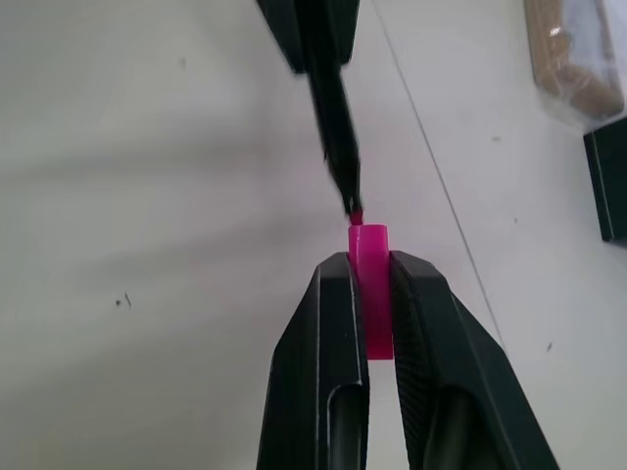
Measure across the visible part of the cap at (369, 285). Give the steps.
True size ~ 3.3 cm
Edge pixels: (367, 224), (372, 359)
Size in the image = sqrt((372 - 367)**2 + (359 - 224)**2) = 135 px
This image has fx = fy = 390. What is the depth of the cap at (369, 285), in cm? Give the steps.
Depth = focal length * true size / size in the image = 390 * 3.3 / 135 = 9.5 cm
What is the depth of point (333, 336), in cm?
6.5
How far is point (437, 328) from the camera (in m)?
0.07
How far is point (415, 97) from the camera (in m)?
0.28
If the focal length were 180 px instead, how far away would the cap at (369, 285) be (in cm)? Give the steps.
Depth = focal length * true size / size in the image = 180 * 3.3 / 135 = 4.4 cm
